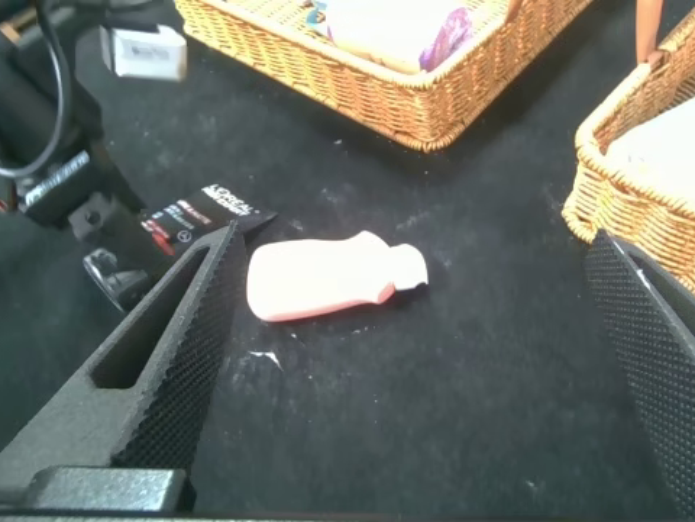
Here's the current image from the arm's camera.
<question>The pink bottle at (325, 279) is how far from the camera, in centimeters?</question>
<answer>30.2</answer>
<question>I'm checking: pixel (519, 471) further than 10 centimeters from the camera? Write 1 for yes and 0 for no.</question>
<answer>1</answer>
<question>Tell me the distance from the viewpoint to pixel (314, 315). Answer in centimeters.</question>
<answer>32.0</answer>
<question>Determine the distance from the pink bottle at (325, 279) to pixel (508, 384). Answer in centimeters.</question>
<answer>12.8</answer>
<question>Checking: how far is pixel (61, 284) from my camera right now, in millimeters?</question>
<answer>400</answer>
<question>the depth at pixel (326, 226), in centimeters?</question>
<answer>35.8</answer>
